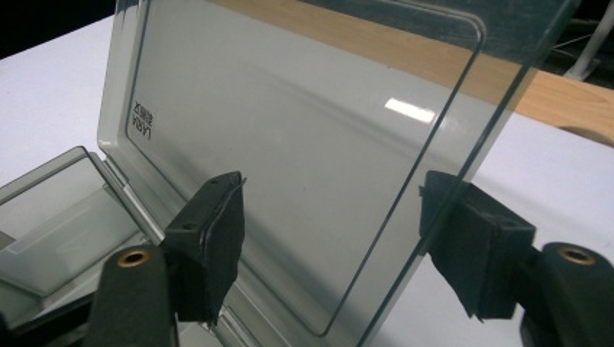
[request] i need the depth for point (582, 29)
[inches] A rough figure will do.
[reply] 59 inches.
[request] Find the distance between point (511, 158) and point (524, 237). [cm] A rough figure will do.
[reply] 16 centimetres.
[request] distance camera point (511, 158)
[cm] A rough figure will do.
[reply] 20 centimetres.
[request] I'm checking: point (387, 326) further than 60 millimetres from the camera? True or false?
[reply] True.
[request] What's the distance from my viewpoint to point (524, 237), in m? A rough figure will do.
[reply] 0.07 metres.
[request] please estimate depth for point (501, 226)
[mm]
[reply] 67 millimetres.
